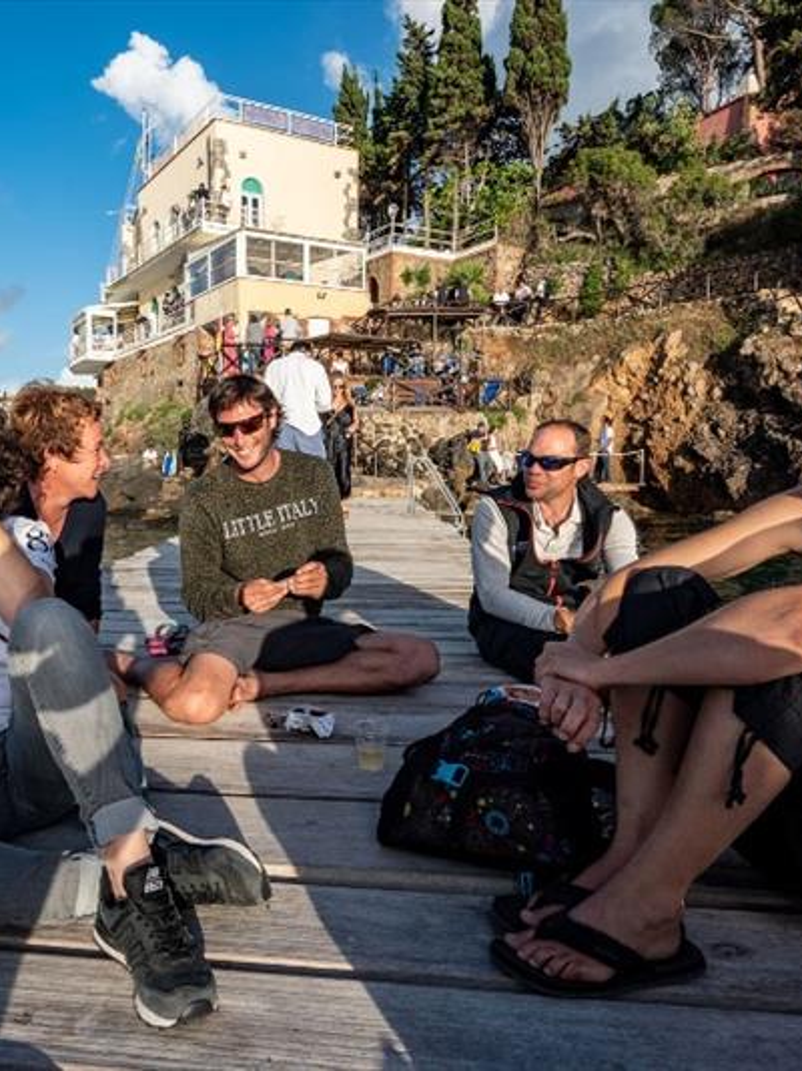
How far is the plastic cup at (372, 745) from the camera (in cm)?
274.6
